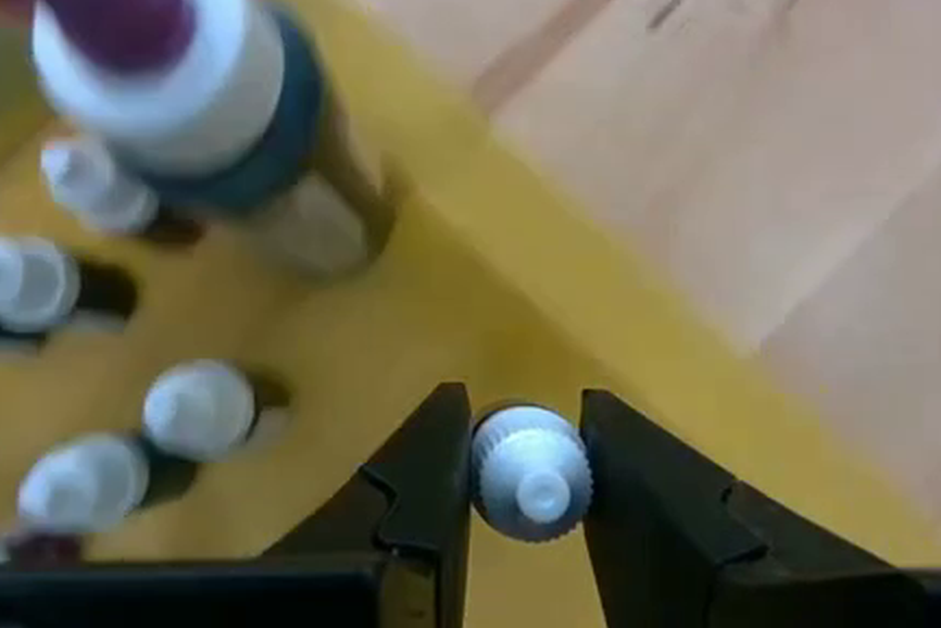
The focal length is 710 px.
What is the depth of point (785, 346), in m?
0.17
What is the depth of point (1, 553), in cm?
15.0
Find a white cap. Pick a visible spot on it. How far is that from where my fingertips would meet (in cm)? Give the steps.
Where the fingertips would meet: pixel (542, 427), depth ≈ 11.0 cm
White cap: pixel (531, 472), depth ≈ 8.6 cm
Ahead = object depth − fingertip depth = 8.6 − 11.0 = -2.4 cm
Right of the fingertips ≈ -0.3 cm
Down from the fingertips ≈ 0.2 cm
Distance = √(ahead² + right² + down²) = √((-2.4)² + (-0.3)² + 0.2²) = 2.4 cm
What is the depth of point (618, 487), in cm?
8.3
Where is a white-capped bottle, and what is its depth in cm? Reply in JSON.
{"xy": [214, 405], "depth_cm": 13.4}
